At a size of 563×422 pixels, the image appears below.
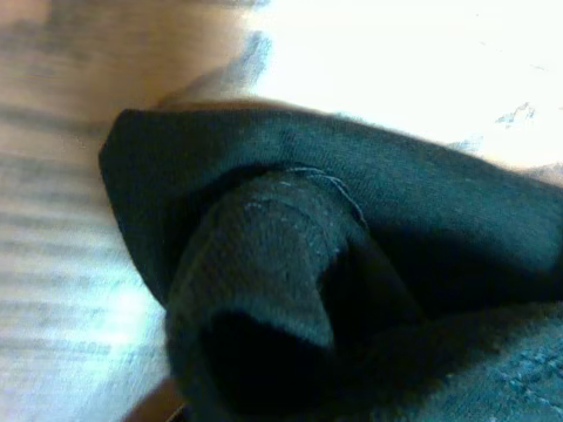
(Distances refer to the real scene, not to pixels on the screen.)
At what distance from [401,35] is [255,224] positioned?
48 mm

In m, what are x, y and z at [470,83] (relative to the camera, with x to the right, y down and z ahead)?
(0.041, -0.027, 0.082)

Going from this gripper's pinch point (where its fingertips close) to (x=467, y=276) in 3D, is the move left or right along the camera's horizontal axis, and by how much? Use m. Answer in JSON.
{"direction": "right", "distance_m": 0.051}

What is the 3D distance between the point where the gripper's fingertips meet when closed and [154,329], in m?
0.031

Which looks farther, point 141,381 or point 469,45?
point 141,381

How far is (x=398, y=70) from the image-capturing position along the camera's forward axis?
7.8 centimetres

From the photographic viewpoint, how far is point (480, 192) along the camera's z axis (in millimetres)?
91

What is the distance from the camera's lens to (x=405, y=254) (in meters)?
0.095

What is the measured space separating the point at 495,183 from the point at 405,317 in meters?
0.039

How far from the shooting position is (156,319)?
0.097 m

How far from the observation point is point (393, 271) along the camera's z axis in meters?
0.088

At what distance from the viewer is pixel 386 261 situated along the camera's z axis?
0.288 feet

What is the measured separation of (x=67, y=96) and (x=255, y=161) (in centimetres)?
3.8

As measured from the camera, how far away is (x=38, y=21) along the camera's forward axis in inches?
2.60

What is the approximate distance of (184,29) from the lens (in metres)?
0.070

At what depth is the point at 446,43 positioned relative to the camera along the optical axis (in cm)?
7.8

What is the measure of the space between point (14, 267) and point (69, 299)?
1.4cm

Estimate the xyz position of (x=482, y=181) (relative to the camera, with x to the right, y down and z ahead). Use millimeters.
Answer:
(48, -7, 91)

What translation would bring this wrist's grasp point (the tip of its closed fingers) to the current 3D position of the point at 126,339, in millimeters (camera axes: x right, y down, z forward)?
(-39, -1, 3)

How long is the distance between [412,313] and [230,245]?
0.150 feet

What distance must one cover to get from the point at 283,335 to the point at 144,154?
0.043 metres

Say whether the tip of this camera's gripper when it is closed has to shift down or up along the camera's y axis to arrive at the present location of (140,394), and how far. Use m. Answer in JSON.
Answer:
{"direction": "down", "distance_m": 0.018}

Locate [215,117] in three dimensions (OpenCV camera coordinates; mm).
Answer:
(-13, -18, 74)

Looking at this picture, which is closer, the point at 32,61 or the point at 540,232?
the point at 32,61
